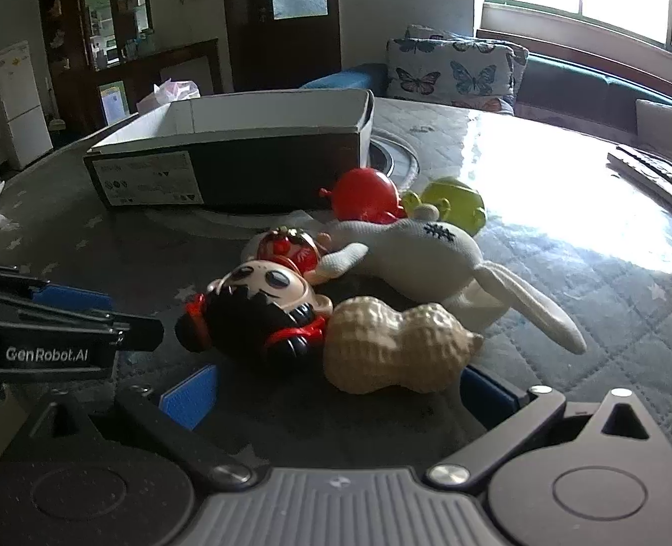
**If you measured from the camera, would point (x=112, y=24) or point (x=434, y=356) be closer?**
Point (x=434, y=356).

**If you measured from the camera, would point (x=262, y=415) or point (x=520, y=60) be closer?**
Point (x=262, y=415).

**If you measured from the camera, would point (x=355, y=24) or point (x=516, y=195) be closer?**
Point (x=516, y=195).

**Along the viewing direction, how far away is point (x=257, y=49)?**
2.46 metres.

